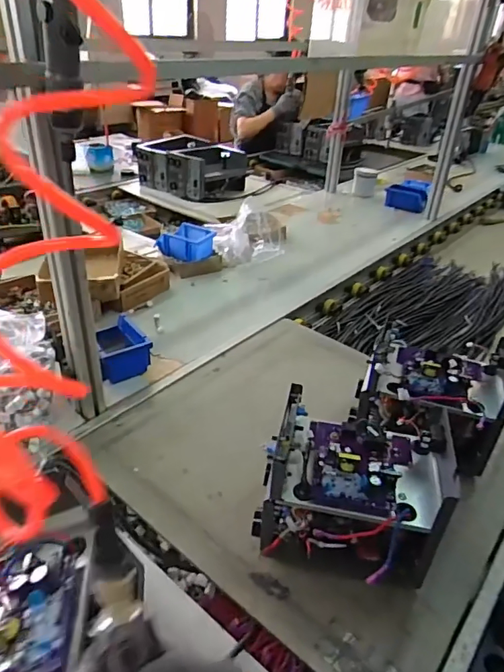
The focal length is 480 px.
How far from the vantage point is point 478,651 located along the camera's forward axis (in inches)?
22.53

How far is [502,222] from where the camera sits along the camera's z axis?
2133 mm

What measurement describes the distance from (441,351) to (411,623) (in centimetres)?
40.0

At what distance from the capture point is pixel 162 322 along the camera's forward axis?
113.8 centimetres

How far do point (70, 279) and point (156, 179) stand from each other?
138.5 centimetres

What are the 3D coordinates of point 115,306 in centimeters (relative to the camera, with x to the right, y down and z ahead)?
(-32.1, -7.0, 113.8)

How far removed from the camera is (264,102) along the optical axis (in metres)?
2.576

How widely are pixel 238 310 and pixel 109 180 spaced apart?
1081 millimetres

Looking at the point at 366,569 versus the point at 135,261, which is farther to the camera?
the point at 135,261

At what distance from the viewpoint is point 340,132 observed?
1.887 m

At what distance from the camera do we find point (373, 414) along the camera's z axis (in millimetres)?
822

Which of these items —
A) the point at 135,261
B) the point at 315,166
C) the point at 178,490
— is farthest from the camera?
the point at 315,166

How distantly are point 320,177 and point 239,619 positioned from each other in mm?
2094

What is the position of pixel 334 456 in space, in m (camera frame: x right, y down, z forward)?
(0.102, 0.150, 0.601)

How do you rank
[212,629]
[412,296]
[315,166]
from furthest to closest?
[315,166], [412,296], [212,629]

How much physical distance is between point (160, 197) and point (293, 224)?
54.3 cm

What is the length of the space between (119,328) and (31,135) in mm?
475

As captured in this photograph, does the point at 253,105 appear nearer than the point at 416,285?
No

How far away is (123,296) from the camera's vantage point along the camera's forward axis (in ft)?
3.785

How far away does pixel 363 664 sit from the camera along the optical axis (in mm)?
546

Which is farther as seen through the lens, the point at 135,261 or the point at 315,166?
the point at 315,166

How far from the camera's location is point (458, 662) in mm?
553

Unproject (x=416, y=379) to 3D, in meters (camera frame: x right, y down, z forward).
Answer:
(0.255, 0.067, 0.749)
